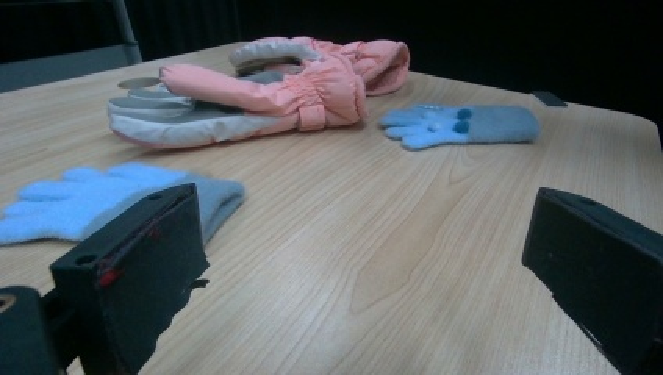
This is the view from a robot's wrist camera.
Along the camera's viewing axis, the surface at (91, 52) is 1199 millimeters out.
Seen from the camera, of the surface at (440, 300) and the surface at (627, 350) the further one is the surface at (440, 300).
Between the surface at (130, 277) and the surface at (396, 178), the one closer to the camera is the surface at (130, 277).
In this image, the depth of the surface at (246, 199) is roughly 220 millimeters.
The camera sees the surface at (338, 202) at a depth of 218 millimeters.
